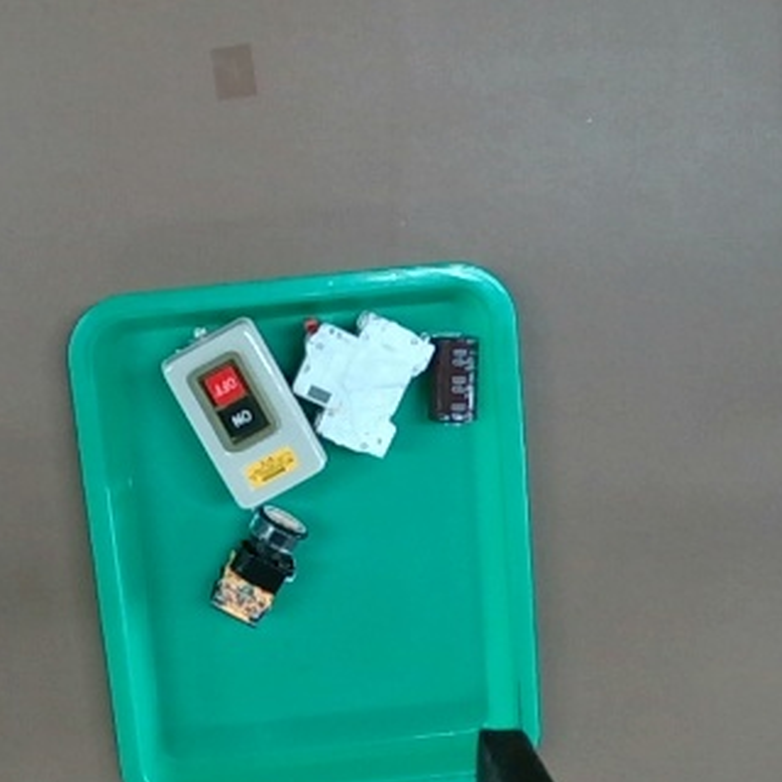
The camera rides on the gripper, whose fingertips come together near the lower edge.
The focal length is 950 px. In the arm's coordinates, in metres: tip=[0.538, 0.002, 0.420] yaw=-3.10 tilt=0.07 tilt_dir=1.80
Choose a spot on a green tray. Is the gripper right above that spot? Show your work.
Green tray: at (113, 607)
Where the gripper would land: (234, 397)
Offset right in the picture ≈ -0.077 m
Offset up in the picture ≈ -0.131 m
Picture right, in the arm's axes = (cos(yaw), sin(yaw)) = (cos(-3.10), sin(-3.10)) = (-0.999, -0.042)
Picture up, in the arm's axes = (-sin(yaw), cos(yaw)) = (0.042, -0.999)
Move = offset right · picture right + offset up · picture up = -0.077 · (-0.999, -0.042) + (-0.131) · (0.042, -0.999) = (0.071, 0.134) m
New position = tip + move = (0.538, 0.002) + (0.071, 0.134) = (0.609, 0.136) m
Distance to move = √(0.071² + 0.134²) = 0.152 m
Lined up (within 0.02 m)? 0.152 ≥ 0.02, so no
